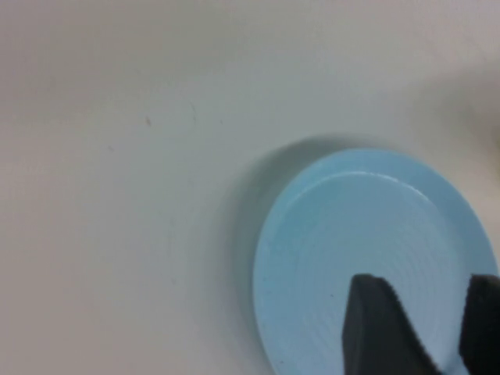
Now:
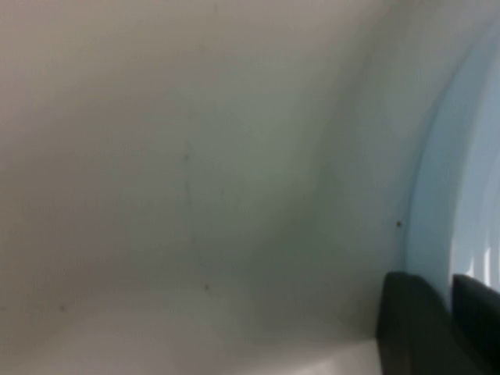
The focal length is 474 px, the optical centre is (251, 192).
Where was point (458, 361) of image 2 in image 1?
on the gripper
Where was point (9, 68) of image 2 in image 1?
[130, 230]
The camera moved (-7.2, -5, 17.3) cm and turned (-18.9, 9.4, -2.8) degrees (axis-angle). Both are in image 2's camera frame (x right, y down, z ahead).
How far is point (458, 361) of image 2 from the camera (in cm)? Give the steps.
Match in image 1: it moves with the camera, so can't triangulate
Depth by eye ≈ 7.7 cm
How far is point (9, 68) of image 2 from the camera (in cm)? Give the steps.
Match in image 1: (130, 230)
Lens distortion: small
Without the rotation = (130, 230) rotated by (18.9, -9.4, 2.8) degrees = (39, 60)
Disparity in x = 39 − 9 = 30 px
Pixels from centre = 39 − 251 = -212 px
Depth = (focal length × move right − pixels from centre × move ahead) ÷ disparity = (474 × (-7.2) − (-212) × 17.3) ÷ 30 = (-3412.8 − (-3667.6)) ÷ 30 = 254.8 ÷ 30 = 8.5 cm
